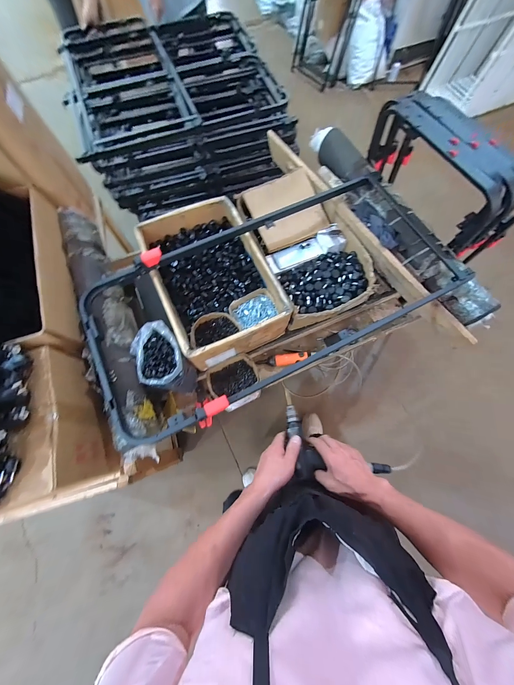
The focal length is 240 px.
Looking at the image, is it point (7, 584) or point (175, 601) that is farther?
point (7, 584)

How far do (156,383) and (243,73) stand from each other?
1.871 m

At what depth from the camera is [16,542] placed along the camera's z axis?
118.0 centimetres

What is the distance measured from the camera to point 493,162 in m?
0.666

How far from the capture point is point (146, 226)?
2.749 ft

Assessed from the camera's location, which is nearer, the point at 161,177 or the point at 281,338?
the point at 281,338

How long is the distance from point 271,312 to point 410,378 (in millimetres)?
1189

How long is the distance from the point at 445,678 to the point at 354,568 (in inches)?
4.80

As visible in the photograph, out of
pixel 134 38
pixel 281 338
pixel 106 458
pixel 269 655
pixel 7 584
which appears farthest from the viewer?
pixel 134 38

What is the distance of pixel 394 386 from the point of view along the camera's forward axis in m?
1.599

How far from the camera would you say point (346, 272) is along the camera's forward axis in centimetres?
85.1

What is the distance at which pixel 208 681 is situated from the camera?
0.210 metres

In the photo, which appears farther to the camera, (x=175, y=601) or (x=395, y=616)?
(x=175, y=601)

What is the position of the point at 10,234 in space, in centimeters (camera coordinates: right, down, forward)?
(-62.5, -27.3, 61.7)

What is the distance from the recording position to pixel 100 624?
44.57 inches

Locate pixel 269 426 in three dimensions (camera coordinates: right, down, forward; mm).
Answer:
(74, 483, 1404)

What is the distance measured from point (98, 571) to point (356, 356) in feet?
5.864

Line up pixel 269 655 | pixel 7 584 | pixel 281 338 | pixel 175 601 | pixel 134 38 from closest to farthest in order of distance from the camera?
pixel 269 655 < pixel 175 601 < pixel 281 338 < pixel 7 584 < pixel 134 38

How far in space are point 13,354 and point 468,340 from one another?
47.06 inches

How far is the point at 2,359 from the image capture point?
553 mm

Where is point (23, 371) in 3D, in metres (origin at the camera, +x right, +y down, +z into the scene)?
(-0.562, 0.071, 0.587)

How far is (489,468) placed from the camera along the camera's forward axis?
1368 millimetres

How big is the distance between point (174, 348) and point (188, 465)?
954 millimetres
